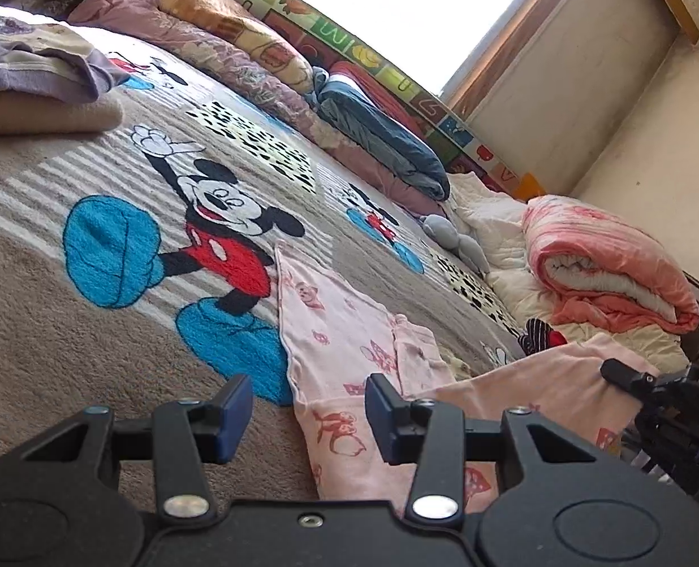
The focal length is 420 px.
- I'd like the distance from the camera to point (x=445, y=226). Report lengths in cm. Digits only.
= 120.8
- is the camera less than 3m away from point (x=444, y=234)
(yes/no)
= yes
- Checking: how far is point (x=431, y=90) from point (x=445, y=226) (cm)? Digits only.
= 94.9
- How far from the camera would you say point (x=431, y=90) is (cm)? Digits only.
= 180.3
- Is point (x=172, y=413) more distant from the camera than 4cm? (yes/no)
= yes
